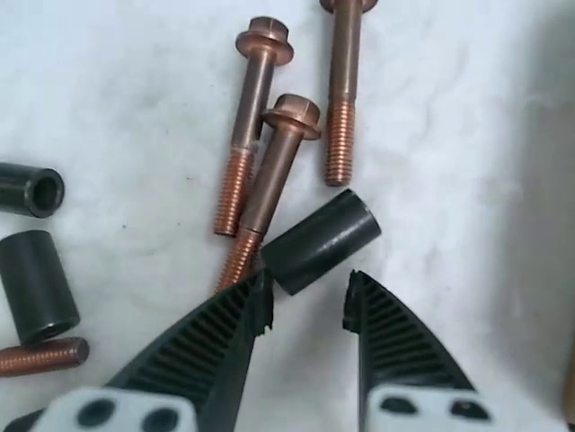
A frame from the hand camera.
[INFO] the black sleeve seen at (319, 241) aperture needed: 1.9 centimeters.
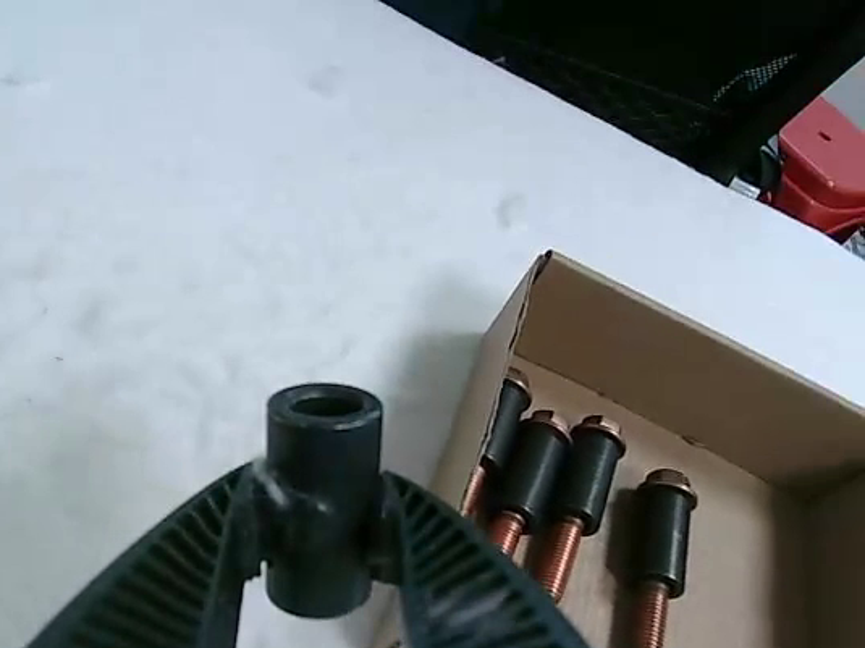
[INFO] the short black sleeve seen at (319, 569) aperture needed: 2.2 centimeters.
